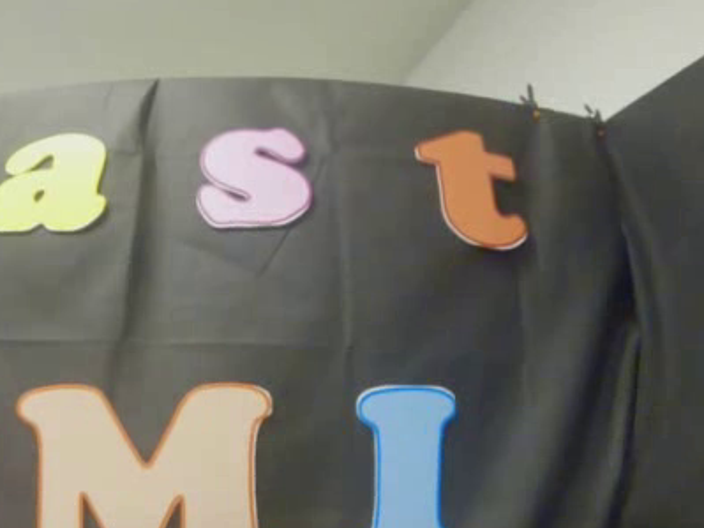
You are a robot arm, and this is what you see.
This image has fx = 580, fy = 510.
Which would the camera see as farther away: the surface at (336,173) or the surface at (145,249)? the surface at (336,173)
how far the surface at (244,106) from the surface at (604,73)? 35.3 inches
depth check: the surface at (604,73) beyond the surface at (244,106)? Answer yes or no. yes
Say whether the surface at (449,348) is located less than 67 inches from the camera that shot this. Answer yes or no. yes
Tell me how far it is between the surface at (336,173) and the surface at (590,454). 26.9 inches
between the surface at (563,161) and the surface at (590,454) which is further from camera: the surface at (563,161)
